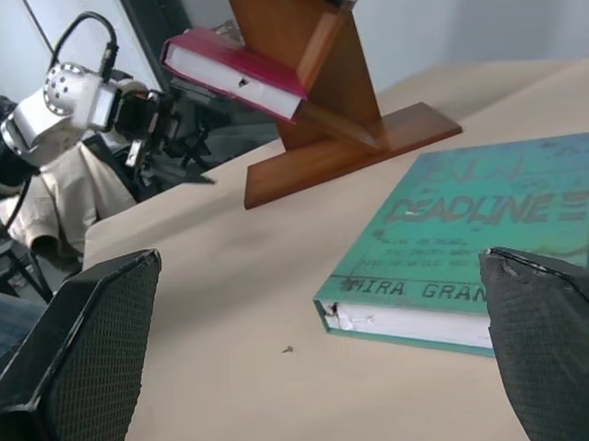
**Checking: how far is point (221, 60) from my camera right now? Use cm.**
Somewhere near 48.5 centimetres.

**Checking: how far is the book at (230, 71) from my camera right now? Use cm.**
Somewhere near 48.1 centimetres.

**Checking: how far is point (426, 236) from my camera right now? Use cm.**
Somewhere near 34.6 centimetres.

